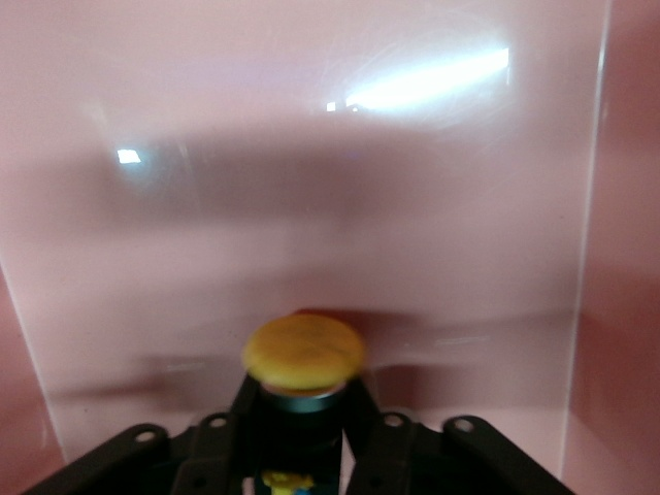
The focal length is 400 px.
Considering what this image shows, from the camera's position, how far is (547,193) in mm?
128

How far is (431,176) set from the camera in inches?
5.14

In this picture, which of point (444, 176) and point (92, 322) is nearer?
point (444, 176)

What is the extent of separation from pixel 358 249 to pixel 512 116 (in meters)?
0.064

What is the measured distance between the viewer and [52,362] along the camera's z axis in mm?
167

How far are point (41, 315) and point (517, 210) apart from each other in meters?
0.186

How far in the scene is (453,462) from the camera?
0.100 metres

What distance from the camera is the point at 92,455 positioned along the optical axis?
0.104 m

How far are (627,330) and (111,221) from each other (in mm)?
179

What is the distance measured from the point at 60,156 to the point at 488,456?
0.545 feet

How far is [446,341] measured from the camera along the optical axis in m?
0.147

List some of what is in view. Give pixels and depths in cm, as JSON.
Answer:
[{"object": "button", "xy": [302, 353], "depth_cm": 13.2}]

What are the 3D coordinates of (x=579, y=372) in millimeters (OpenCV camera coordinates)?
(91, 46, 147)

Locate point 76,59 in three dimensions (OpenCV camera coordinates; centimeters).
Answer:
(-8.5, -6.3, 13.1)

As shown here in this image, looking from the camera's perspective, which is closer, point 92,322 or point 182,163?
point 182,163

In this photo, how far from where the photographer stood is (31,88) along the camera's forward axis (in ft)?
0.443

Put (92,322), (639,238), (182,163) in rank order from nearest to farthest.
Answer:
(639,238) → (182,163) → (92,322)

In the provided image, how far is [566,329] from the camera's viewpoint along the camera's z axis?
14.0 cm
